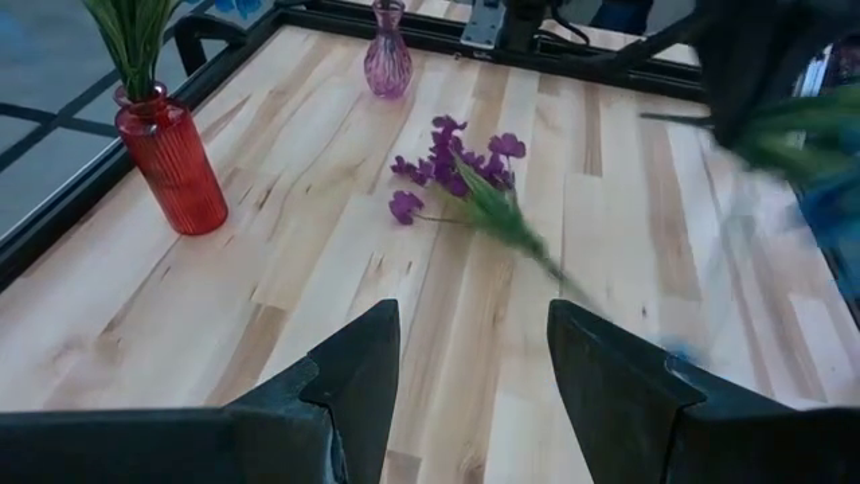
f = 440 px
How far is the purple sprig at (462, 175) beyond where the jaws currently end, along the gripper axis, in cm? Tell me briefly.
The approach-axis offset between the TCP and the purple sprig at (462, 175) is 32.8 centimeters.
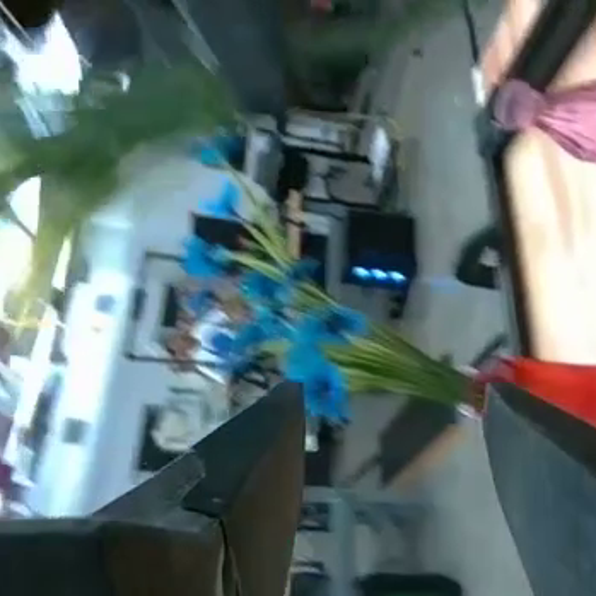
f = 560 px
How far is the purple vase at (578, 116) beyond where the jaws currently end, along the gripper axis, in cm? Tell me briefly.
The approach-axis offset between the TCP and the purple vase at (578, 116) is 33.4 centimeters.
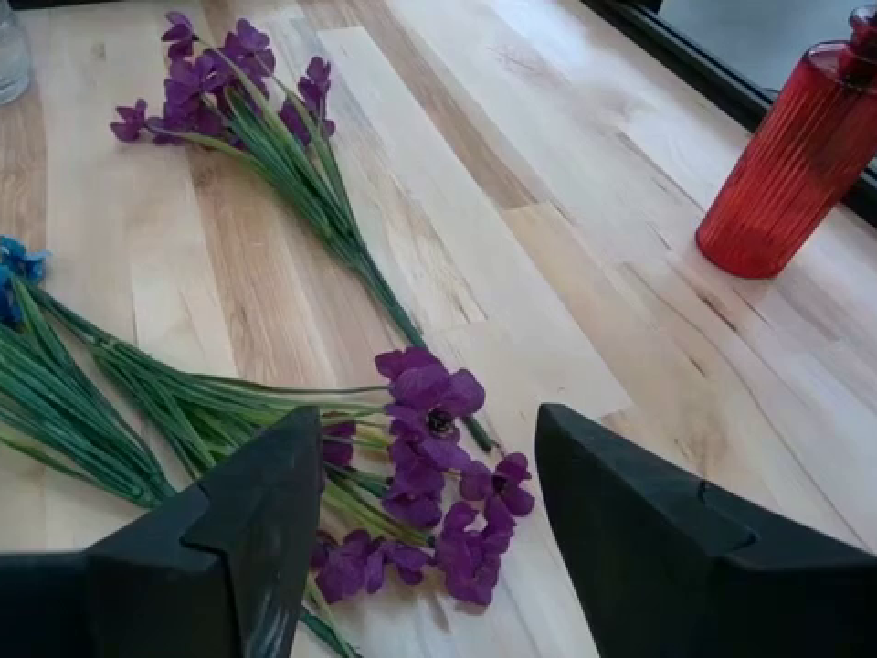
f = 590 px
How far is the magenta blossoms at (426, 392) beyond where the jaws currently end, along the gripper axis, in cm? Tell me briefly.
The approach-axis offset between the TCP and the magenta blossoms at (426, 392) is 8.0 centimeters.
